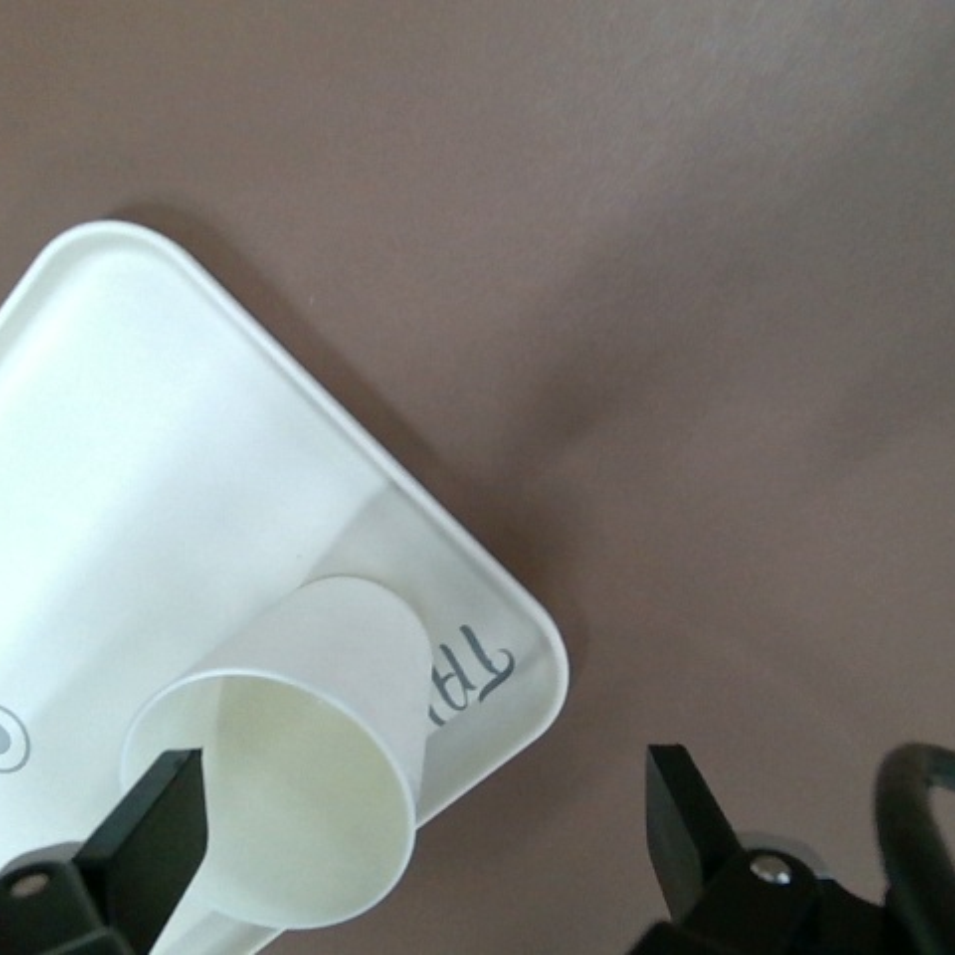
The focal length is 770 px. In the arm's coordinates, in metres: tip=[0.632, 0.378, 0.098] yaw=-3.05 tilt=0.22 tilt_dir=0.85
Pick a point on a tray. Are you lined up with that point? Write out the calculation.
Tray: at (128, 472)
Where the gripper would land: (488, 580)
Gap right in the image ≈ -0.125 m
Gap up in the image ≈ 0.035 m
Image right, in the arm's axes = (cos(yaw), sin(yaw)) = (cos(-3.05), sin(-3.05)) = (-0.996, -0.091)
Image up, in the arm's axes = (-sin(yaw), cos(yaw)) = (0.091, -0.996)
Move = gap right × image right + gap up × image up = -0.125 × (-0.996, -0.091) + 0.035 × (0.091, -0.996) = (0.128, -0.023) m
Target = tip + move = (0.632, 0.378) + (0.128, -0.023) = (0.760, 0.355) m
Length of the move = √(0.128² + (-0.023)²) = 0.130 m
Lined up (within 0.02 m)? 0.130 ≥ 0.02, so no
